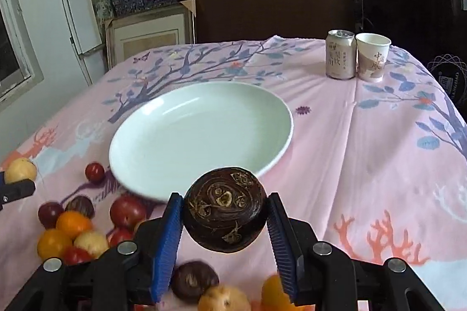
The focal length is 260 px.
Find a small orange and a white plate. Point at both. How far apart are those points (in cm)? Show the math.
Small orange: at (53, 241), depth ≈ 18.7 cm
White plate: at (193, 130), depth ≈ 39.4 cm
Gap across the image ≈ 15.5 cm
Depth gap = 39.4 - 18.7 = 20.7 cm
Distance = √(gap across the image² + depth gap²) = √(15.5² + 20.7²) = 25.9 cm
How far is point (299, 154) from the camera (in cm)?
32.4
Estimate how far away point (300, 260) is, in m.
0.07
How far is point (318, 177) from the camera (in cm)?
28.4
